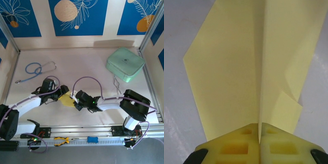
(1) what's the forward distance to the paper plane at (x=249, y=57) from the fingertips along the gripper's axis
A) 5.7 cm
B) 12.2 cm
Solution: A)
(2) What vertical offset, in the gripper frame, lies between the paper plane at (x=249, y=57) and the gripper's approach axis?
A) 2.4 cm down
B) 2.4 cm up
Solution: B)
(3) For the paper plane at (x=249, y=57), what's the left/right correction for the gripper?
Solution: 0.8 cm to the left
